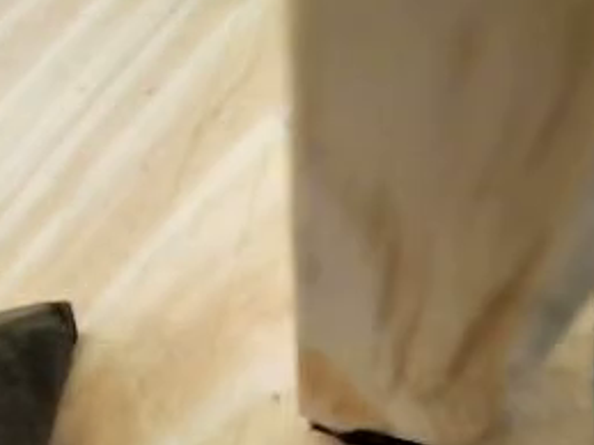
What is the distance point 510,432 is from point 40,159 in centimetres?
9.1

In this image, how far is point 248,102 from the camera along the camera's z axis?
122 mm

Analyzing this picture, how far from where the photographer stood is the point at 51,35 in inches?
5.80

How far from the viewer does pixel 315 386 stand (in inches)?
3.03

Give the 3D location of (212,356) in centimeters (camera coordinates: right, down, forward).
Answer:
(-1.1, 1.8, 9.2)

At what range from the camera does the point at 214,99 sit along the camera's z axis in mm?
124

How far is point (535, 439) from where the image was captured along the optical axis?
7.7 cm

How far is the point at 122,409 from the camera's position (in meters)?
0.09

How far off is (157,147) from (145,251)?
0.02m

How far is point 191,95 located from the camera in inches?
4.97

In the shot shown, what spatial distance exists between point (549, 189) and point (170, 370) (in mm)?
59

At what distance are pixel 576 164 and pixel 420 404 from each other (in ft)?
0.12

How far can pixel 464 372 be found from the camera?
7.4 cm

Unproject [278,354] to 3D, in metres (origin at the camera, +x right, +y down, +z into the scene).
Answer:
(-0.002, 0.018, 0.090)

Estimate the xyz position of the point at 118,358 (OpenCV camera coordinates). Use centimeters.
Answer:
(-2.5, 1.9, 9.5)

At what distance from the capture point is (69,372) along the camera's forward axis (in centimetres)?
9.5
